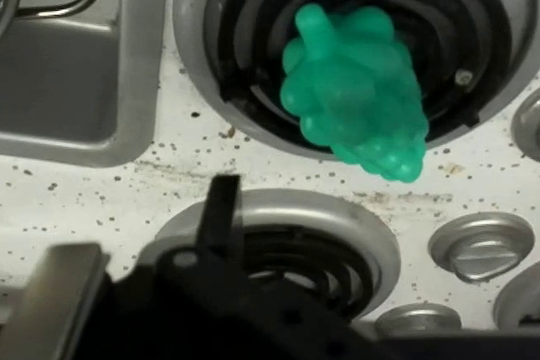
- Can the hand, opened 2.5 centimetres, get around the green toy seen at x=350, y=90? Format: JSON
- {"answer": false}
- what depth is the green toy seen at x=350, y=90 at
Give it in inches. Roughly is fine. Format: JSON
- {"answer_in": 7}
